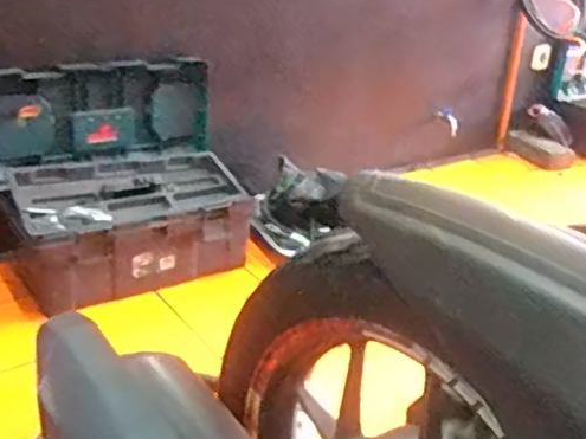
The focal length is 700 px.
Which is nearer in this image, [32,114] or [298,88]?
[32,114]

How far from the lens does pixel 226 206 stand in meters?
1.389

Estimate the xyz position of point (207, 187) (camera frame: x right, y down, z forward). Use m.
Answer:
(-0.177, -0.067, 1.472)

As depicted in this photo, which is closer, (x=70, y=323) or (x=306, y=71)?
(x=70, y=323)

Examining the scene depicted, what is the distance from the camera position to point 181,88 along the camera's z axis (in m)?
1.490

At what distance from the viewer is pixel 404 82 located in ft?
6.974

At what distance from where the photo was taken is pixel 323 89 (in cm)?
198.7

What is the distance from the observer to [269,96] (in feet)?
6.233

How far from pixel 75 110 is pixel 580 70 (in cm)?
183.4

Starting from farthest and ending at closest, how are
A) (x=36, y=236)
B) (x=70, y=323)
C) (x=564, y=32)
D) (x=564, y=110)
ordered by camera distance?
(x=564, y=110), (x=564, y=32), (x=36, y=236), (x=70, y=323)

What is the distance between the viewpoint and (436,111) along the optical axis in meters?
2.235

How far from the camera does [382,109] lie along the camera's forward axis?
2168mm

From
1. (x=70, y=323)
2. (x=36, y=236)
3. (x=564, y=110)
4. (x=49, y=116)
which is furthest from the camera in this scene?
(x=564, y=110)

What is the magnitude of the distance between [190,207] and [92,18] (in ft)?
1.490

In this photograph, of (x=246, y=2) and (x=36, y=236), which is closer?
(x=36, y=236)

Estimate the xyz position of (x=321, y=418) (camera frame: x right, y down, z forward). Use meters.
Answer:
(0.028, 0.192, 0.678)

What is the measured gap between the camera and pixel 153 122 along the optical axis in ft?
4.914

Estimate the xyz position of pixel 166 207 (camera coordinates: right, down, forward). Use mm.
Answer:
(-249, -23, 1391)

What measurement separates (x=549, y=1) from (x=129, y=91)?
4.374 ft

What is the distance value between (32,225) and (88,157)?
0.672 feet

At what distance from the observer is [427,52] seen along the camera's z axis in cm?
209.3

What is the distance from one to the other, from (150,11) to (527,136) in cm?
137.5

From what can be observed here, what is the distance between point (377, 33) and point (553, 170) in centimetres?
68.8
